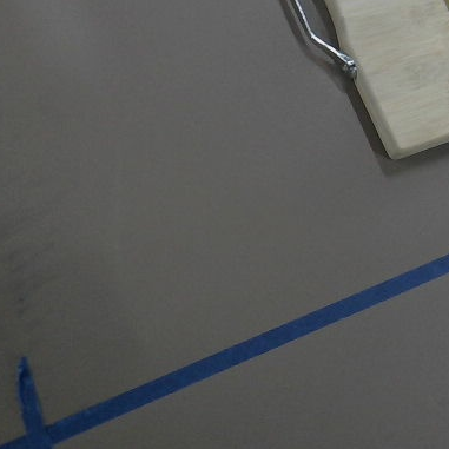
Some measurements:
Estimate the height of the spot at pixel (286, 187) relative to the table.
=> Its height is 0.000 m.
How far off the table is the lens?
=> The camera is at 0.315 m.
